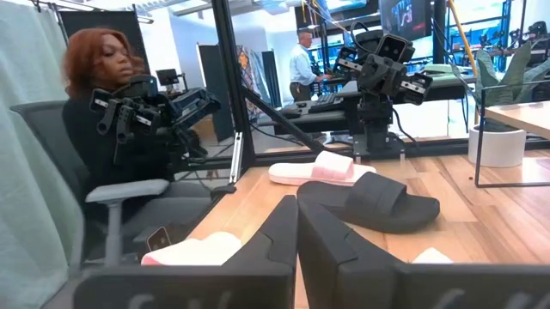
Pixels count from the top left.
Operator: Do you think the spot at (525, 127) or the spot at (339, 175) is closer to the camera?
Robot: Comparing the spot at (525, 127) with the spot at (339, 175), the nearer to the camera is the spot at (525, 127).
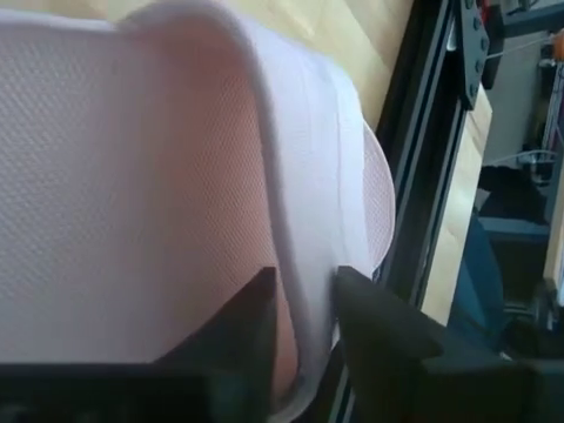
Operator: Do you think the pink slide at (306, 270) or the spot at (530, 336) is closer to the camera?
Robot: Comparing the pink slide at (306, 270) with the spot at (530, 336), the nearer to the camera is the pink slide at (306, 270).
